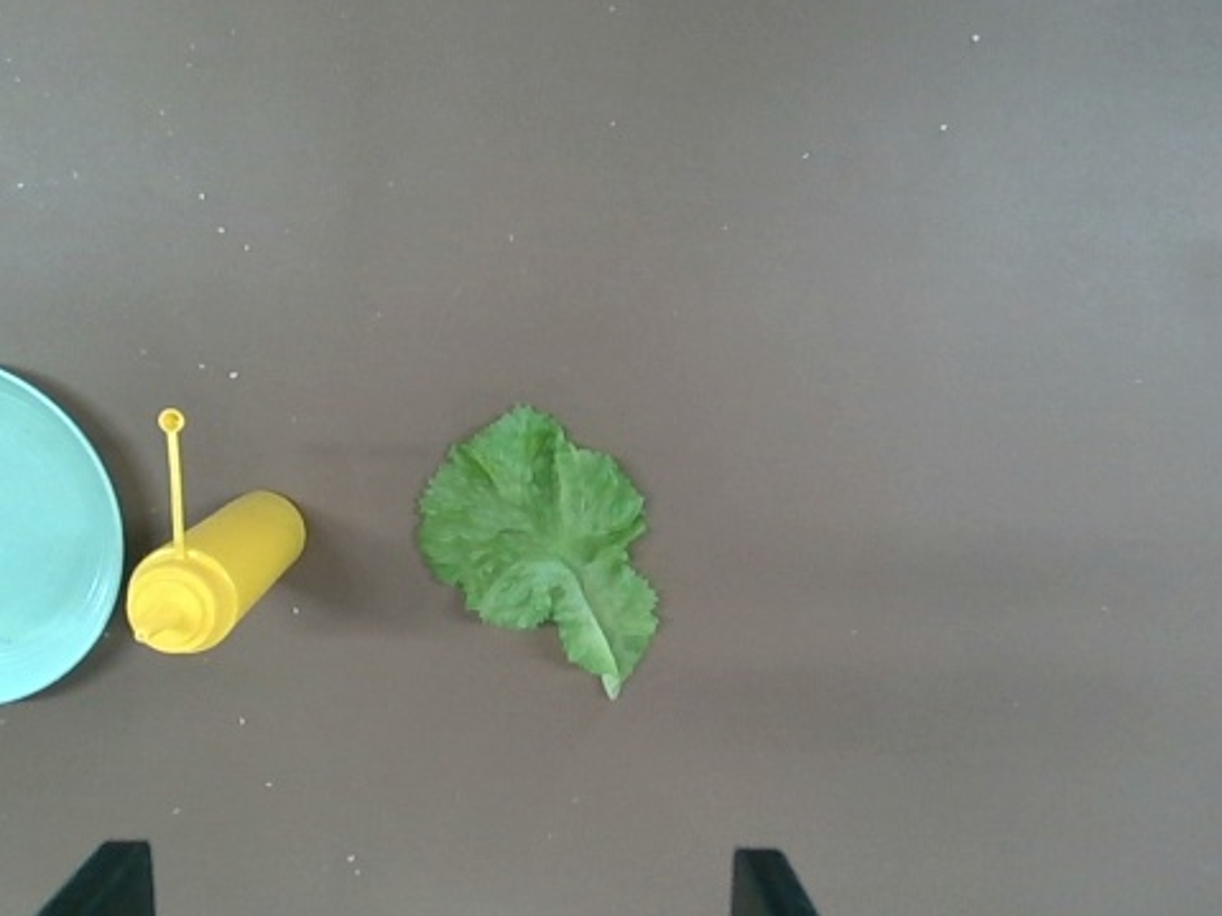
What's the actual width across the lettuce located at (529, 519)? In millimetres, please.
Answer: 143 mm
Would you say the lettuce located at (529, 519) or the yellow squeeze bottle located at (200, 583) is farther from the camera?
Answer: The lettuce
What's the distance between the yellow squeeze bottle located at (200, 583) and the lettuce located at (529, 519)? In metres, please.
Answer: 0.195 m
